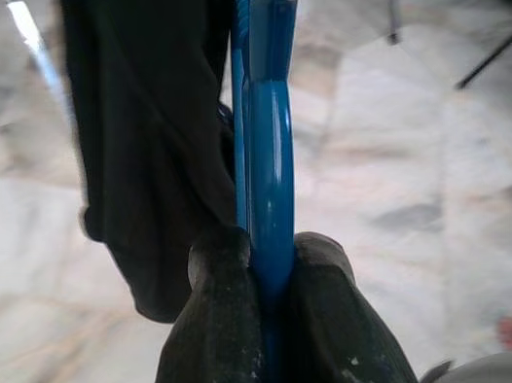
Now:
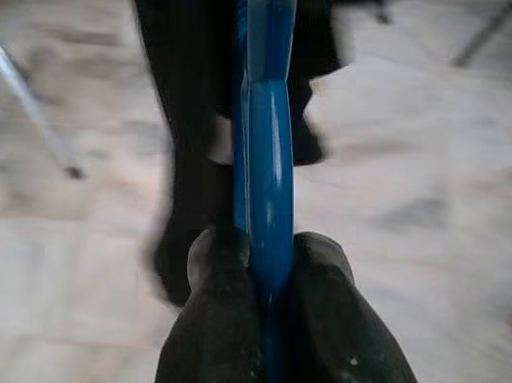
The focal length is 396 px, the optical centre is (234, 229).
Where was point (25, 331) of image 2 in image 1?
[13, 290]
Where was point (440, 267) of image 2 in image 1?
[433, 269]
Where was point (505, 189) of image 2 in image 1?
[498, 203]
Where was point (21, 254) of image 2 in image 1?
[18, 214]
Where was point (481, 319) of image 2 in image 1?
[469, 322]
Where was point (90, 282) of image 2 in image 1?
[85, 248]
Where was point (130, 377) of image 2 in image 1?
[116, 345]
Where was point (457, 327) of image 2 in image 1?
[446, 328]
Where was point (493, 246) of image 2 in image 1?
[485, 255]
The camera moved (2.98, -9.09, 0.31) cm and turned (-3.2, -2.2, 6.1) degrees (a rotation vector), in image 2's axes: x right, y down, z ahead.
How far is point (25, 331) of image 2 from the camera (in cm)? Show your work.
Match in image 1: (13, 290)
Lens distortion: small
Without the rotation = (13, 290) rotated by (3.2, 2.2, -6.1) degrees = (41, 288)
Disparity in y = 288 - 331 = -43 px
Pixels from centre = 288 - 229 = 59 px
Depth = (focal length · move down - pixels from centre · move ahead) / disparity = (396 · (-9.09) - 59 · 0.31) / (-43) = (-3599.64 - 18.29) / (-43) = -3617.93 / (-43) = 84.1 cm
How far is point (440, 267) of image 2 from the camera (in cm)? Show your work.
Match in image 1: (433, 269)
Lens distortion: small
Without the rotation = (433, 269) rotated by (3.2, 2.2, -6.1) degrees = (454, 225)
Disparity in y = 225 - 267 = -42 px
Pixels from centre = 225 - 229 = -4 px
Depth = (focal length · move down - pixels from centre · move ahead) / disparity = (396 · (-9.09) - (-4) · 0.31) / (-42) = (-3599.64 - (-1.24)) / (-42) = -3598.4 / (-42) = 85.7 cm
